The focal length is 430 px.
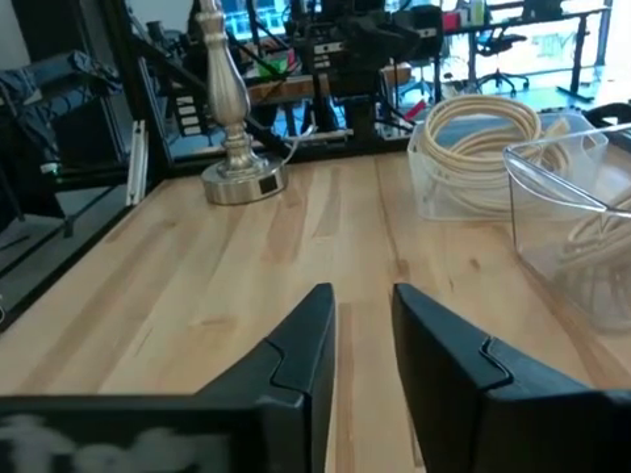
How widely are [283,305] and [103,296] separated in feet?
0.640

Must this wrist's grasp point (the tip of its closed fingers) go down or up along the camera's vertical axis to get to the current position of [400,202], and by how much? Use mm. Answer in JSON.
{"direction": "up", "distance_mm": 60}

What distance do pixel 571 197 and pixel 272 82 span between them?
158.6 centimetres

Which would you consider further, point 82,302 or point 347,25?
point 347,25

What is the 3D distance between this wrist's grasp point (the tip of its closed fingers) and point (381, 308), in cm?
25.0

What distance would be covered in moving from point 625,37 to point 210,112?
491.9cm

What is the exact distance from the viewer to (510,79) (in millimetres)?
4157

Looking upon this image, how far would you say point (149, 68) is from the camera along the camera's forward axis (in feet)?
2.324

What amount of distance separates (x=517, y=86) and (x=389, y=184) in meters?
4.332

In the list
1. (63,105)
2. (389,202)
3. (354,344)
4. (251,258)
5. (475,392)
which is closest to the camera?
(475,392)

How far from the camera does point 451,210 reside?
1.575 feet

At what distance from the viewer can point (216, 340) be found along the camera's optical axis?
0.346m

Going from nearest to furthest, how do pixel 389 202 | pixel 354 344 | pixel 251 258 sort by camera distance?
pixel 354 344 → pixel 251 258 → pixel 389 202

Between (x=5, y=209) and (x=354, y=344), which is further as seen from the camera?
(x=5, y=209)

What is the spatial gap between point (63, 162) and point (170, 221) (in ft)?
1.284

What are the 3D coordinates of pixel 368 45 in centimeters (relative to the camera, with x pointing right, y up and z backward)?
(6.4, 23.0, -51.0)

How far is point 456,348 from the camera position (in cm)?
7.0

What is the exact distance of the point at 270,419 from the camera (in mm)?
39

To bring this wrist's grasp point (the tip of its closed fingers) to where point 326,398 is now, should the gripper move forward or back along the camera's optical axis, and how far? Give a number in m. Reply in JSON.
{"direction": "back", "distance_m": 0.024}

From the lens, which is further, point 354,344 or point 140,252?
point 140,252

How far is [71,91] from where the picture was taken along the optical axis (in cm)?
85.7

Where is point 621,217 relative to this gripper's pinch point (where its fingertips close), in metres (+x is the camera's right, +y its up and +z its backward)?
(0.169, 0.029, -0.139)

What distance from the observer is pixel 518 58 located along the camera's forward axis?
13.389 ft

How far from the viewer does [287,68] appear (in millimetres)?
1846

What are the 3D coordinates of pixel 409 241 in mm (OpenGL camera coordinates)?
(99, -5, -447)

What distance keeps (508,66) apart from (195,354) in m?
4.619

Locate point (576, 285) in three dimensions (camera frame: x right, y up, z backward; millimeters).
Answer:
(203, -38, -322)
